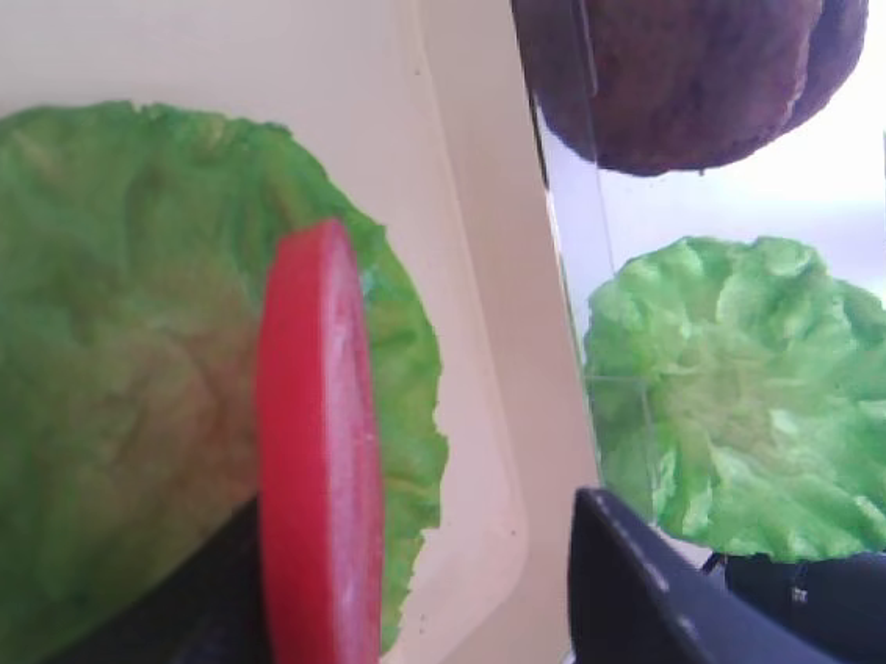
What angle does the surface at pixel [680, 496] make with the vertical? 9°
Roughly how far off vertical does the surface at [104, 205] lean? 87°
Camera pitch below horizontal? 42°
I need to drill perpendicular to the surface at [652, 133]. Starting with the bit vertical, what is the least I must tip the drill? 84°
